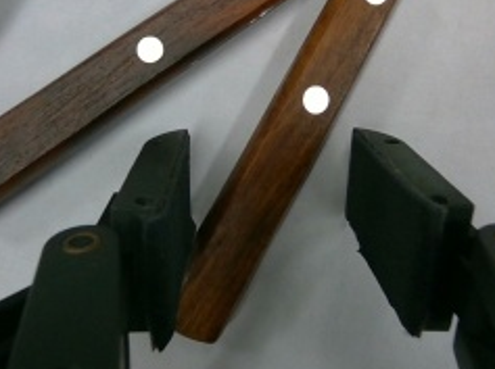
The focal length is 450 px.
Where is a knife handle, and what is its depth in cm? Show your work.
Position in the image: (274, 163)
Endpoints: (257, 128), (314, 159)
Size in the image = sqrt((314 - 257)^2 + (159 - 128)^2) = 65 px
True size ≈ 1.4 cm
Depth = focal length * true size / size in the image = 450 * 1.4 / 65 = 9.7 cm
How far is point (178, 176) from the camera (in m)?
0.08
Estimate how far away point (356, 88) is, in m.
0.11
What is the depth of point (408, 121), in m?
0.11
